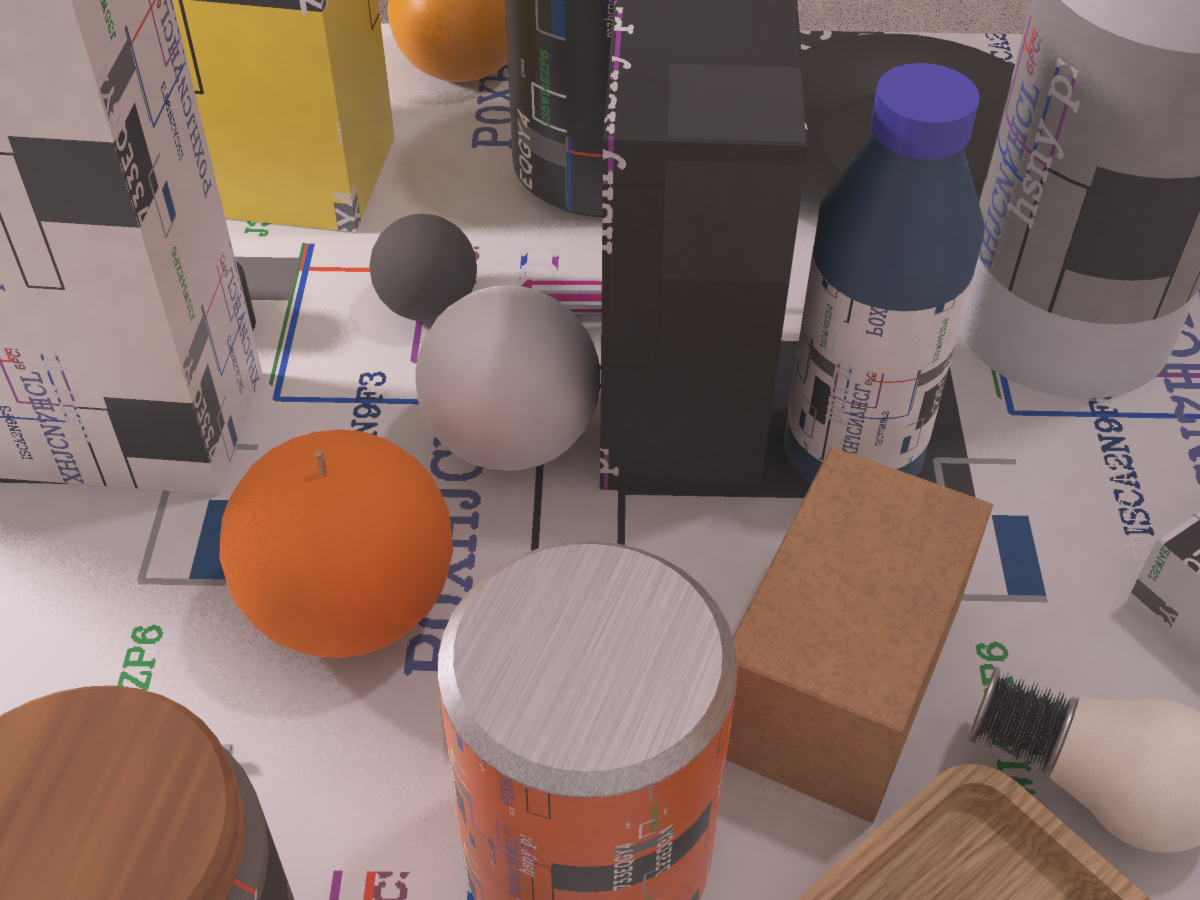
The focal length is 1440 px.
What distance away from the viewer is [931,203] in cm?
43.6

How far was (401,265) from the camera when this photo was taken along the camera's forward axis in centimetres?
55.8

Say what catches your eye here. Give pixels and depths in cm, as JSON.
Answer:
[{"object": "bulb", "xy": [1107, 757], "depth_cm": 41.8}, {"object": "bottle", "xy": [889, 279], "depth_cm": 44.8}]

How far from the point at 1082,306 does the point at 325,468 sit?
28.1 cm

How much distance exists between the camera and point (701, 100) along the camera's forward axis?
1.388 ft

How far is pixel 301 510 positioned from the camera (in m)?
0.437

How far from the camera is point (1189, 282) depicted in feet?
1.733

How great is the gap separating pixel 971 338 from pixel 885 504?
0.149 m

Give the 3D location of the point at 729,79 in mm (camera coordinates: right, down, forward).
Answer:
(39, -111, 430)

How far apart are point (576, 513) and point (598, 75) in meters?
0.178

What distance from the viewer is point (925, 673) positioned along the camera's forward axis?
1.358 feet

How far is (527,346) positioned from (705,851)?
7.14 inches

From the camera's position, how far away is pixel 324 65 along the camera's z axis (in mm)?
561

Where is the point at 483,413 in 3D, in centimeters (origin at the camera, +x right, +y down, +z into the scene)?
(-4.0, -1.2, 49.1)

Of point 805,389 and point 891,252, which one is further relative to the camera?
point 805,389

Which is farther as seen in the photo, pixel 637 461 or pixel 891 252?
pixel 637 461

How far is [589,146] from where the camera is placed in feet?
1.960
